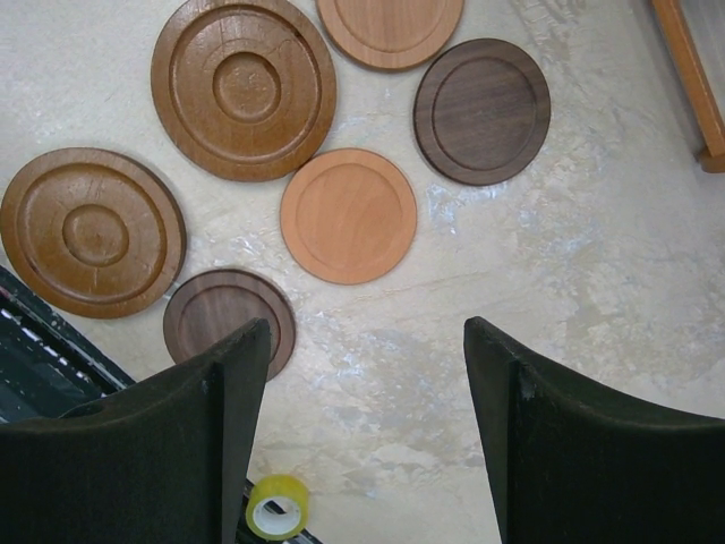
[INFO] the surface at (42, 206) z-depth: 10.7 inches.
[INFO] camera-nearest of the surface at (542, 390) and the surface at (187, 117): The surface at (542, 390).
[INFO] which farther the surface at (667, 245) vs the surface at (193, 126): The surface at (667, 245).
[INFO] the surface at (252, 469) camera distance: 13.6 inches.
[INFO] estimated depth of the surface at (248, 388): 4.8 inches.
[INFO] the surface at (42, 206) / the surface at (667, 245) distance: 16.8 inches.
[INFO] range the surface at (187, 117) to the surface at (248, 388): 8.1 inches.
